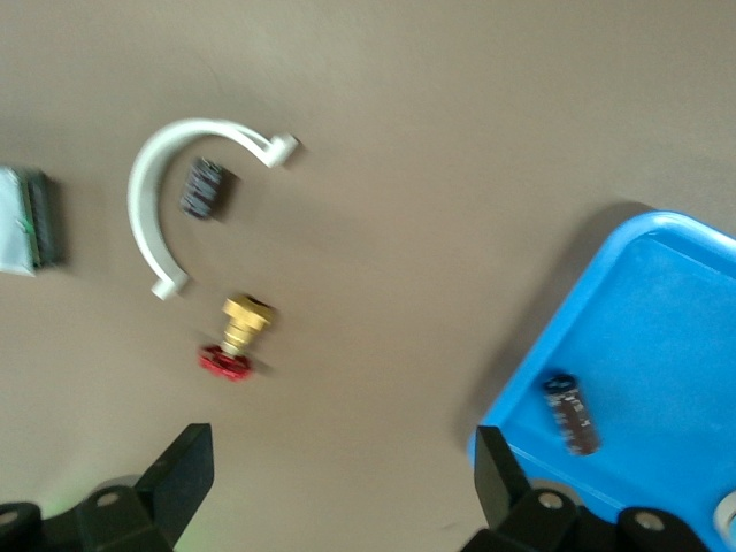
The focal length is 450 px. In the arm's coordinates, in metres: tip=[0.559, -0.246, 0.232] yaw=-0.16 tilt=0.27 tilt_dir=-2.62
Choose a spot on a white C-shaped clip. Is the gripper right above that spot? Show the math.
White C-shaped clip: pixel (143, 205)
Where the gripper would land: (415, 285)
Offset right in the picture ≈ -0.248 m
Offset up in the picture ≈ 0.069 m
Picture right, in the arm's axes = (cos(yaw), sin(yaw)) = (cos(-0.16), sin(-0.16)) = (0.987, -0.159)
Picture up, in the arm's axes = (-sin(yaw), cos(yaw)) = (0.159, 0.987)
Move = offset right × picture right + offset up × picture up = -0.248 × (0.987, -0.159) + 0.069 × (0.159, 0.987) = (-0.234, 0.108) m
Goal = tip + move = (0.559, -0.246) + (-0.234, 0.108) = (0.325, -0.138) m
Distance to move = √((-0.234)² + 0.108²) = 0.258 m
Lined up (within 0.02 m)? 0.258 ≥ 0.02, so no
